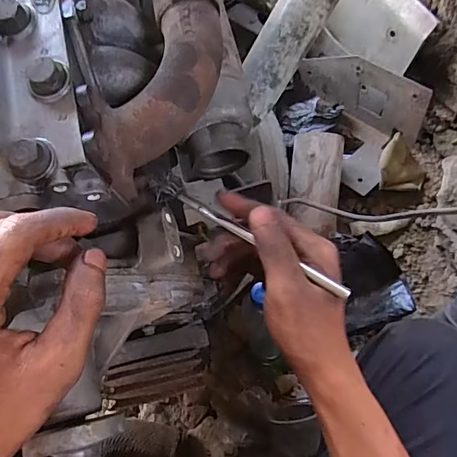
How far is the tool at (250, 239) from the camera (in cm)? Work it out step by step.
Opposite edges: (176, 194), (350, 296)
True size parallel to the image plane ~ 14.1 cm
Apparent size = sqrt((350 - 176)**2 + (296 - 194)**2) = 202 px
Focal length ~ 450 px
Distance from the camera = focal length * true size / apparent size = 450 * 14.1 / 202 = 31.4 cm
